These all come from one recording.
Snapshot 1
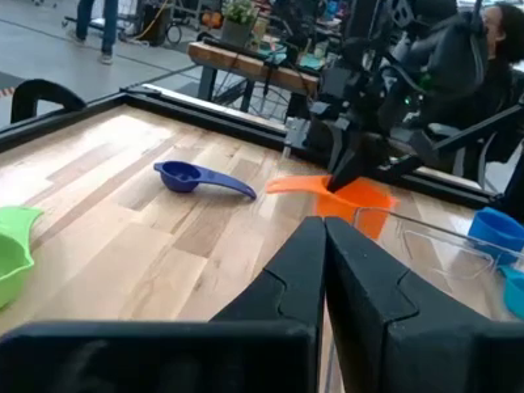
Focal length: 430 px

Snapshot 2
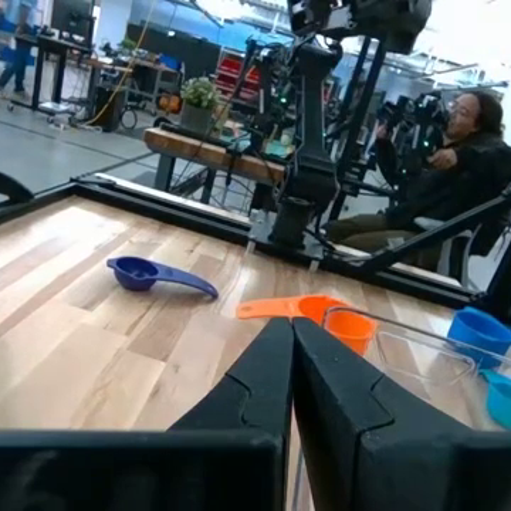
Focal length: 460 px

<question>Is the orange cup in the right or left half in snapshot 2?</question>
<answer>right</answer>
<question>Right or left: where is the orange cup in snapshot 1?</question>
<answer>right</answer>
